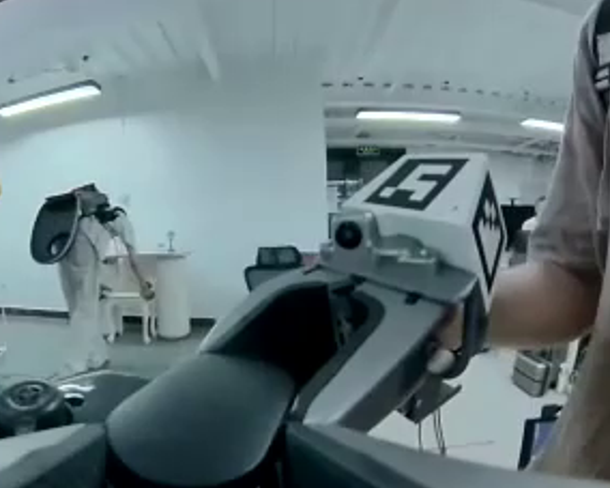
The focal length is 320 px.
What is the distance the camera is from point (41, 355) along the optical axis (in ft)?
5.79

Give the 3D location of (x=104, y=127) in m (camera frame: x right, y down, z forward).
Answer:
(-1.948, -1.247, 2.764)

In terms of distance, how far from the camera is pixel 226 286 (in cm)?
294.7

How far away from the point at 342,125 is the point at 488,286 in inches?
181.57

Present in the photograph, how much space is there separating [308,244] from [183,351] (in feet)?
4.84

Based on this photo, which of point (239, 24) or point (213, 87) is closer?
point (239, 24)

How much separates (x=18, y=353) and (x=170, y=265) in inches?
57.44

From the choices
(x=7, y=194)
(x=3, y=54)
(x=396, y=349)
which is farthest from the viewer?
(x=7, y=194)

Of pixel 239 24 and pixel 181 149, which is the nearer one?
pixel 239 24

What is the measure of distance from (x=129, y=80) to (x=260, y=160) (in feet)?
5.27

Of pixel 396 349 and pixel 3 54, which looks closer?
pixel 396 349

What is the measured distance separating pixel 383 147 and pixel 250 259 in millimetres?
3201

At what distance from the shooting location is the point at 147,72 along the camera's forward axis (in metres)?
2.81

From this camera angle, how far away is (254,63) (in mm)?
2970

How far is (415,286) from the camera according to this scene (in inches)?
6.88

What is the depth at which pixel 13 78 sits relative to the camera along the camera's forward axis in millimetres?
2135

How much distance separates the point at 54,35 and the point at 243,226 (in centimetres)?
228.4

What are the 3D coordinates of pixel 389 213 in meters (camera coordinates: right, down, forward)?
(0.051, -0.018, 0.203)

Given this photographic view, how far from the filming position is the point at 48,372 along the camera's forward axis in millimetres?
1560

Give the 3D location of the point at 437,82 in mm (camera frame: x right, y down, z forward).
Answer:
(1590, -1821, 3689)

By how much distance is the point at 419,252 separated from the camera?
19.1cm

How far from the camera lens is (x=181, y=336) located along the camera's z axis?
2.55 metres

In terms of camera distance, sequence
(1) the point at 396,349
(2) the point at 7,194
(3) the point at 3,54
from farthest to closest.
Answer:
(2) the point at 7,194
(3) the point at 3,54
(1) the point at 396,349
